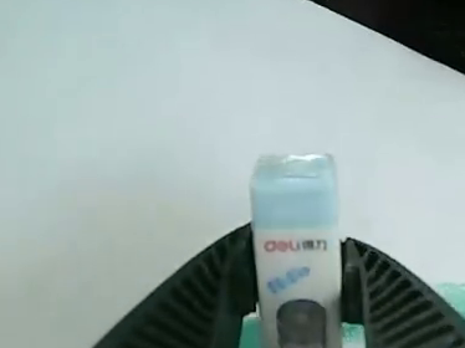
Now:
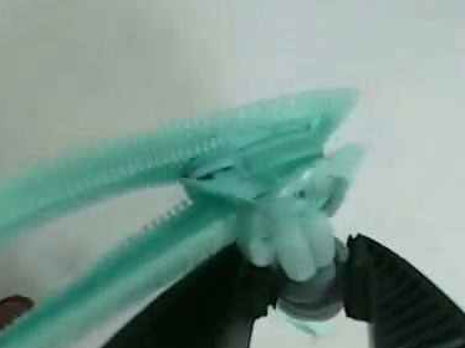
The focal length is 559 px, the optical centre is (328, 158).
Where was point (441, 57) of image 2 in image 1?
out of view
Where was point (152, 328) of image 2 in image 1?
on the gripper
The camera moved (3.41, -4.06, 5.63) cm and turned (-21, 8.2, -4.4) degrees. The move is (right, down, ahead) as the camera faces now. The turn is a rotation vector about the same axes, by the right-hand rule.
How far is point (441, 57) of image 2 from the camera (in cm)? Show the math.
In image 1: out of view, so can't triangulate
Depth by eye ≈ 35.2 cm
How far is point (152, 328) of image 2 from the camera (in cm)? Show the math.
In image 1: it moves with the camera, so can't triangulate
Depth by eye ≈ 9.8 cm
